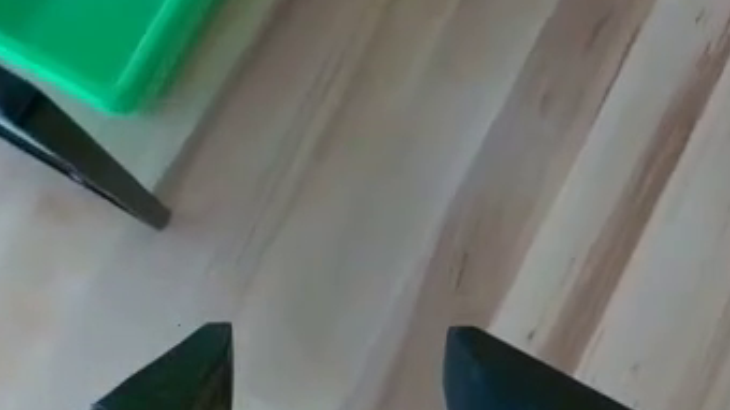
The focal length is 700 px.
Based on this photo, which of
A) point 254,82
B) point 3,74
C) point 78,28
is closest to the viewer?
point 3,74

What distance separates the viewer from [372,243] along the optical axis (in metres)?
0.34

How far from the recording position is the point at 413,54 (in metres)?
0.36

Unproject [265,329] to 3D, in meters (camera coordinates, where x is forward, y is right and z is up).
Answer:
(0.327, -0.048, -0.060)

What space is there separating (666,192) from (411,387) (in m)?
0.16

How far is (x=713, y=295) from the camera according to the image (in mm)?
345

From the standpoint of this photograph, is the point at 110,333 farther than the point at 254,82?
No

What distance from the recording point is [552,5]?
367 millimetres

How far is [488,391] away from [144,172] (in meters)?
0.23

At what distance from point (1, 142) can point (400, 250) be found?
0.21 metres

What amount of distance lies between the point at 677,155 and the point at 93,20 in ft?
0.93

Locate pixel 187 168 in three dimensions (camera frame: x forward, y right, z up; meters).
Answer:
(0.338, -0.088, 0.018)

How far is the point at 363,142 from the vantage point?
1.138 ft

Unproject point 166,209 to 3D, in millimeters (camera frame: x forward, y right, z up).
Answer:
(322, -95, -2)

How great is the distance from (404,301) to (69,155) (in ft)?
0.61

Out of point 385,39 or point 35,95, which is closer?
point 35,95

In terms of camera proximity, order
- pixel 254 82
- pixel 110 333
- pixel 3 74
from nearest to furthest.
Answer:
pixel 3 74, pixel 110 333, pixel 254 82

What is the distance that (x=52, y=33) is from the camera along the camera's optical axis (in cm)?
29.4

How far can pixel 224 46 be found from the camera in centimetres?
30.4

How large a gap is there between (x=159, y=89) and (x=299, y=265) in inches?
4.12

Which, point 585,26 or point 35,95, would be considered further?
point 585,26

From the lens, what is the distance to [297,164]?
1.124ft

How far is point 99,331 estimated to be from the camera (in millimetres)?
321
